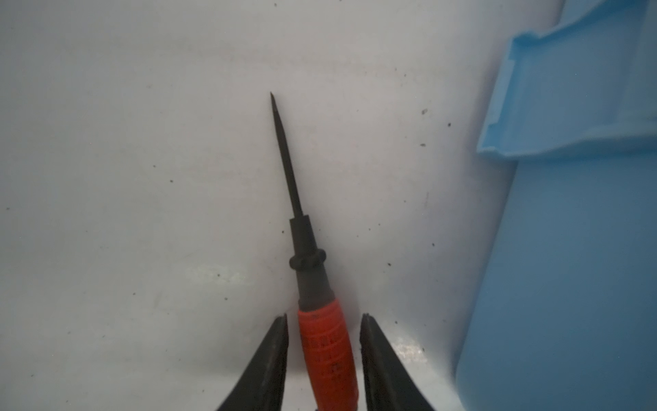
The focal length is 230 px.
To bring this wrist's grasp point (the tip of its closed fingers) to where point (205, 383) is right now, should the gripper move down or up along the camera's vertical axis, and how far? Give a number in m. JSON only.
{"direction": "down", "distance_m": 0.023}

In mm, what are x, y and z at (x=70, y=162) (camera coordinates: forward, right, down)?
(93, -103, -14)

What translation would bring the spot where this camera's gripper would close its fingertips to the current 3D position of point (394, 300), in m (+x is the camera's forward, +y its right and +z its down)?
(0.010, 0.032, -0.008)

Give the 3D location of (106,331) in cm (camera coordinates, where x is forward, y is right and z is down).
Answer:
(9.5, -9.0, 5.1)

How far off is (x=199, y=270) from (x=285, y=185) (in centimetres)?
4.9

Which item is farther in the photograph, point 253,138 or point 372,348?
point 253,138

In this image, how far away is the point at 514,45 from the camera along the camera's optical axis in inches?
3.61

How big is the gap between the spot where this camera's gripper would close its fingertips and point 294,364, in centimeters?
2.3

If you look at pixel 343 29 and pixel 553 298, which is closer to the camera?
pixel 553 298

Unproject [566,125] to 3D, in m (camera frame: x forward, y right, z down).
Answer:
(0.073, 0.076, -0.022)

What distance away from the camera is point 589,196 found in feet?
0.218

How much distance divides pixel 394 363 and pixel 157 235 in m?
0.099

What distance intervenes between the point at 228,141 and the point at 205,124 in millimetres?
11

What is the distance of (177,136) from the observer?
96 mm

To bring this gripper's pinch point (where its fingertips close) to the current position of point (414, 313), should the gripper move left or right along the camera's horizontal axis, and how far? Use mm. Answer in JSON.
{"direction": "right", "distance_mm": 41}

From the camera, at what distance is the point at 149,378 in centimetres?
9.6

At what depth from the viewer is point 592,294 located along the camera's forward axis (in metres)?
0.060

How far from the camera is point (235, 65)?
0.097 m

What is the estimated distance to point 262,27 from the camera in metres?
0.097

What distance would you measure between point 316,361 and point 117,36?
144mm

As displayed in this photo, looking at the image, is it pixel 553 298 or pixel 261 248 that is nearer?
pixel 553 298

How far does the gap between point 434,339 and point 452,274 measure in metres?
0.029

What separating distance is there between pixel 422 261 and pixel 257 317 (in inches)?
2.99

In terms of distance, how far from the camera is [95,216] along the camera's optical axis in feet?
0.307

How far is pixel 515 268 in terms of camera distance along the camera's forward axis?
0.282ft
